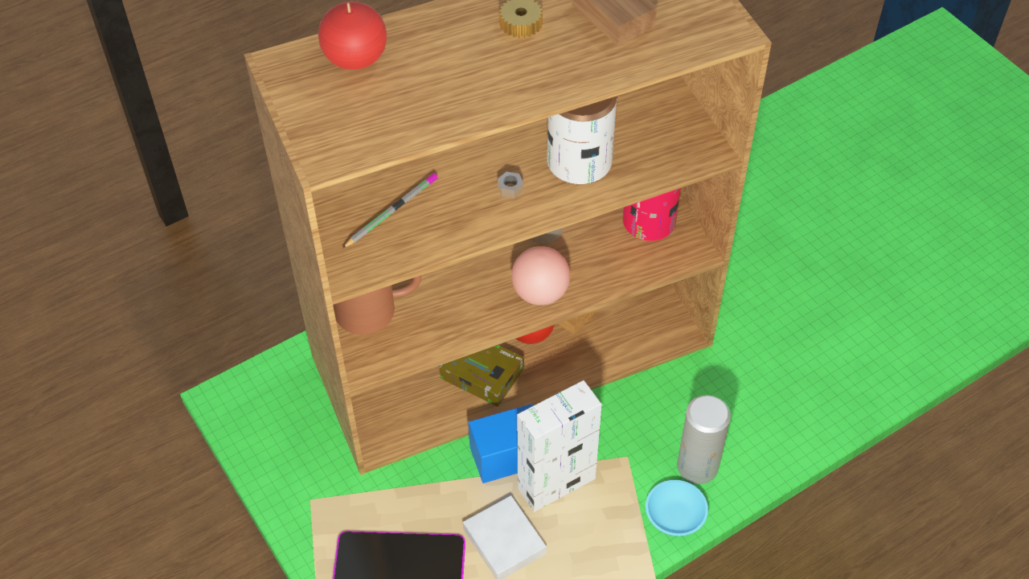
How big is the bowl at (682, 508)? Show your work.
Actual span ≈ 7.6 cm
Edge pixels: (645, 508), (707, 508)
Span in the image = 707 − 645 = 62 px
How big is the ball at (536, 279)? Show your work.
Actual span ≈ 6.9 cm
Edge pixels: (520, 296), (561, 255)
Span in the image = √((561 − 520)² + (296 − 255)²) = 58 px
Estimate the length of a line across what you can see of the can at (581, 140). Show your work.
Actual span ≈ 7.1 cm
Edge pixels: (547, 140), (612, 140)
Span in the image = 612 − 547 = 65 px
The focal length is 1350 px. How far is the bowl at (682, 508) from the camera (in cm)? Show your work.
Depth = focal length × actual span ÷ span in the image = 1350 × 7.6 ÷ 62 = 165.5 cm
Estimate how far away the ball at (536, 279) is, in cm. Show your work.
Depth = focal length × actual span ÷ span in the image = 1350 × 6.9 ÷ 58 = 160.6 cm
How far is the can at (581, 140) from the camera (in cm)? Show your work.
Depth = focal length × actual span ÷ span in the image = 1350 × 7.1 ÷ 65 = 147.5 cm
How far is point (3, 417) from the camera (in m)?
2.838
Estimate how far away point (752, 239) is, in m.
1.951
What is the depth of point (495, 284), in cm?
166.9
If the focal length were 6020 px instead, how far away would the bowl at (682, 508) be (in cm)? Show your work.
Depth = focal length × actual span ÷ span in the image = 6020 × 7.6 ÷ 62 = 737.9 cm
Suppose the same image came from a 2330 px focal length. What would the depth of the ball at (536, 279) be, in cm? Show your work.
Depth = focal length × actual span ÷ span in the image = 2330 × 6.9 ÷ 58 = 277.2 cm
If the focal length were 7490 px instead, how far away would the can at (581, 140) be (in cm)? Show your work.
Depth = focal length × actual span ÷ span in the image = 7490 × 7.1 ÷ 65 = 818.1 cm
